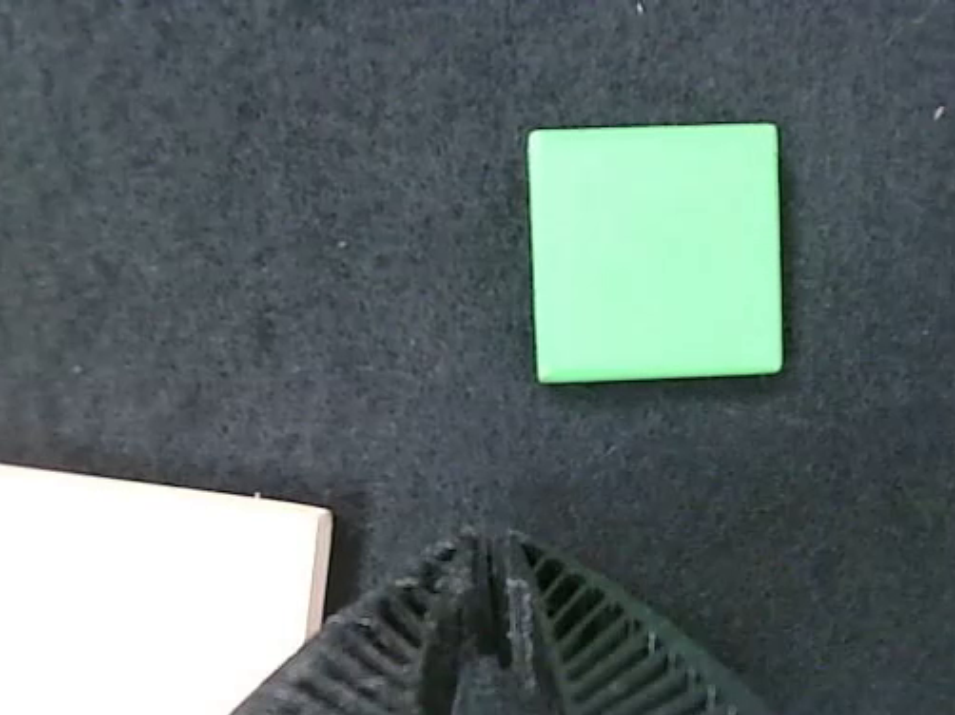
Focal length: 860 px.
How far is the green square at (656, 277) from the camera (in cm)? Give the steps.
True span ~ 3.6 cm
Opposite edges: (652, 125), (659, 378)
Span in pixels = sqrt((659 - 652)**2 + (378 - 125)**2) = 253 px
Depth = focal length * true span / span in pixels = 860 * 3.6 / 253 = 12.2 cm
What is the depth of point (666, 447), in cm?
13.5
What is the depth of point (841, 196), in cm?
13.4
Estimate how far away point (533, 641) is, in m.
0.113
